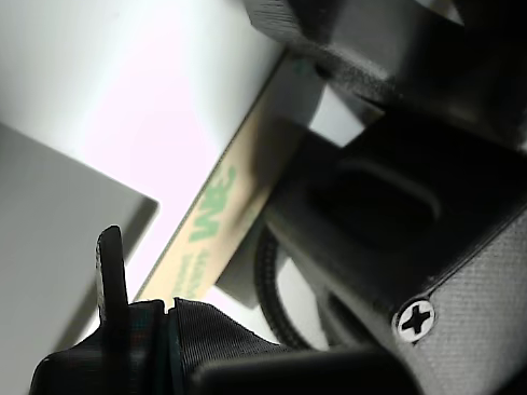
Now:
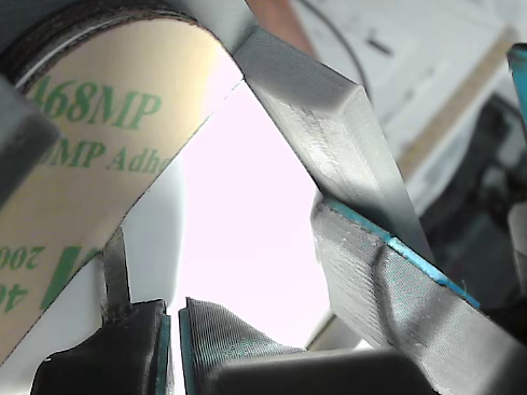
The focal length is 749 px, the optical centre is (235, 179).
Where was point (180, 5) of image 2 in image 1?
out of view
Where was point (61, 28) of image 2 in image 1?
out of view
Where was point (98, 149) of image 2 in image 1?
out of view
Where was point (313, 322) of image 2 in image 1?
[252, 67]
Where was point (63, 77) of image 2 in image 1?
out of view
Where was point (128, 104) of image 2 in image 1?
out of view
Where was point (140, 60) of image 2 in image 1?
out of view
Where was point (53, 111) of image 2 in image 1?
out of view
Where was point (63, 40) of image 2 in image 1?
out of view
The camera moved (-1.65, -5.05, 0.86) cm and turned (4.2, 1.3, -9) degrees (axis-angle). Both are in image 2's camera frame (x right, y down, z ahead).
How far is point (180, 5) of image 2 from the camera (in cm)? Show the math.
In image 1: out of view, so can't triangulate
Depth by eye: about 10.4 cm
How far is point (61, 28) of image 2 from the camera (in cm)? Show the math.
In image 1: out of view, so can't triangulate
Depth by eye: about 8.7 cm
